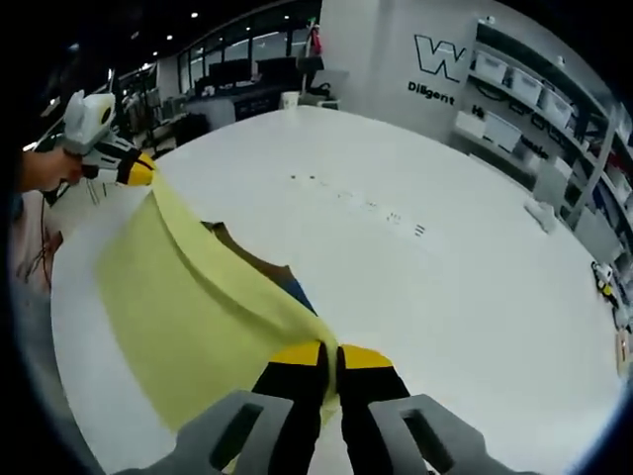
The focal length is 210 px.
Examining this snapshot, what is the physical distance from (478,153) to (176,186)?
95.50 inches

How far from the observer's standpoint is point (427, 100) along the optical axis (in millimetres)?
1640

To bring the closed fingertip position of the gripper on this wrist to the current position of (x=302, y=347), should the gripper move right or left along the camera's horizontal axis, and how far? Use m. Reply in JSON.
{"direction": "left", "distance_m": 0.024}

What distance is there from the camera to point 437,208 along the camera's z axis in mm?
330

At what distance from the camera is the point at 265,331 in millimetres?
160

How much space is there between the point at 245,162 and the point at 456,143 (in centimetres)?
219.9

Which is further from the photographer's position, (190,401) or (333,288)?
(333,288)

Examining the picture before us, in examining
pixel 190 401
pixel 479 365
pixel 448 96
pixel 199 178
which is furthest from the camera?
pixel 448 96

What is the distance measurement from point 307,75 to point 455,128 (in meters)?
1.68

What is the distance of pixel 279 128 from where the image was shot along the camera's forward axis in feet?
1.83

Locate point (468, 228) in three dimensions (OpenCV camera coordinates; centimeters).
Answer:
(24.3, -3.4, 30.4)

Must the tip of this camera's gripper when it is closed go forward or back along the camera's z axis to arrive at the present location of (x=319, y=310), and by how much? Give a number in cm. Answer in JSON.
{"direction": "forward", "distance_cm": 6.8}

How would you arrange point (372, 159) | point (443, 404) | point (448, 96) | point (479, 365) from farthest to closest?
point (448, 96) > point (372, 159) > point (479, 365) > point (443, 404)

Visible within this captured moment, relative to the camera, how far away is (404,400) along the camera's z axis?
52 mm

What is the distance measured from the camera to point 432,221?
0.999ft

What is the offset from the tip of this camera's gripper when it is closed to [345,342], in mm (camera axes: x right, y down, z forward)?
(5, 30, 48)

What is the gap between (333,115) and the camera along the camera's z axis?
71.1 centimetres

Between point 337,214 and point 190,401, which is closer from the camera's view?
point 190,401

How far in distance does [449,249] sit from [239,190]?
1.114 feet

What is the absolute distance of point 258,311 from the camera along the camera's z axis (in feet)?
0.53

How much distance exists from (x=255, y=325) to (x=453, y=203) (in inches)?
15.35

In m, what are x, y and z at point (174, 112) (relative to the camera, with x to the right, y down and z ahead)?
(-3.614, -3.198, 3.137)

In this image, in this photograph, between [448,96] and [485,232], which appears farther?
[448,96]

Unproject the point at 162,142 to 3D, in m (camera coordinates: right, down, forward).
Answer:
(-2.976, -1.892, 2.529)

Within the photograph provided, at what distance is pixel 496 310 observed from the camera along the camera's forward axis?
0.20 m

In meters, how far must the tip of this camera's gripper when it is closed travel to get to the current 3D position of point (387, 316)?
0.08

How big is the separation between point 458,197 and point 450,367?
0.34 m
